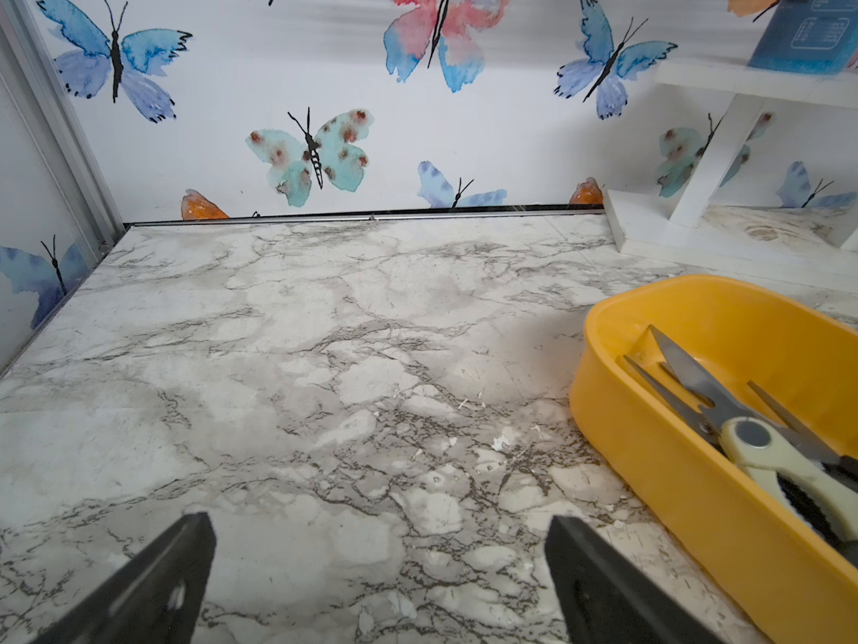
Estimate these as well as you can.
Question: Along the direction of approach, how far does the scissors at (768, 450) lie ahead of the tips? (in centimetres)
Answer: 8.0

Question: Give the lateral move that would center the gripper on the yellow box at (754, 336). (in centimetres) Positive means right.
Answer: 26.1

Question: How far should the end effector advance along its axis to be level with the yellow box at (754, 336)? (in centimetres)
Answer: 15.8

